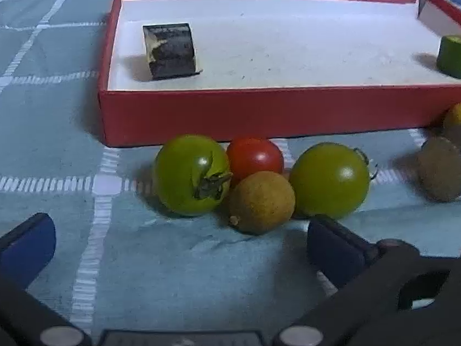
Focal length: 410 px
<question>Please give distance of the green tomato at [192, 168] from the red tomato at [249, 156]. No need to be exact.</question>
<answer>Approximately 1 inch.</answer>
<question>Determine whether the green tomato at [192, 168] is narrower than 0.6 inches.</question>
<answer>No.</answer>
